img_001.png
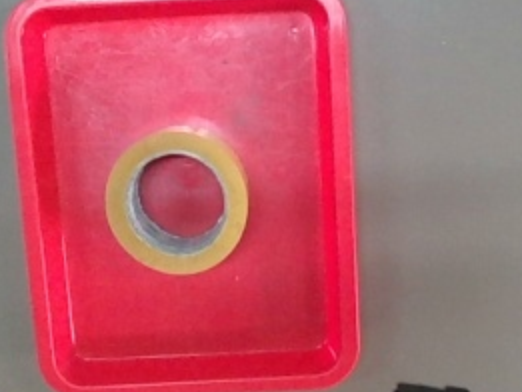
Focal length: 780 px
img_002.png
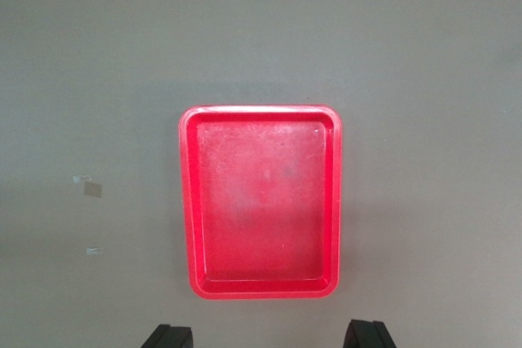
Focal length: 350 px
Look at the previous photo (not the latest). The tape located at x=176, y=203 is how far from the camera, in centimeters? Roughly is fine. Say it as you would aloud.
sixty-four centimetres
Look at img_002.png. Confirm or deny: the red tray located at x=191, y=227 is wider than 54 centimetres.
no
